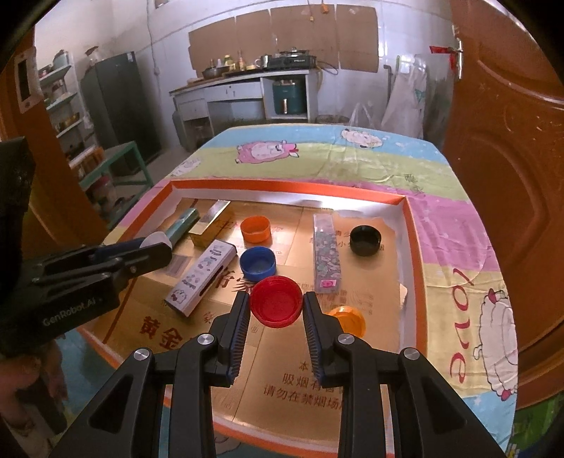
### Estimate the distance from the camera to the orange cap at (256, 228). (Unit: cm) Digits only.
22.0

### the yellow-orange cap at (349, 319) vs the kitchen counter at (240, 85), which is further away
kitchen counter

### I'm wondering how far the kitchen counter at (240, 85) is from the fridge at (120, 102). (Unit: cm) Digits only.
153.6

### Less than 20 centimeters between the lens and the red cap at (277, 305)?
Yes.

### Compute the depth of the white printed box at (203, 278) in camera coordinates. (Unit: cm) Digits only.
17.1

### Is the shallow orange-rimmed box at (411, 226) set back farther from the camera than the fridge at (120, 102)?
No.

### What's the z-distance of the black cap at (365, 240) from the camera in cm? Digits only.
18.8

### How far is the blue cap at (257, 262) from me, looking through this camera in cm? Digits only.
18.5

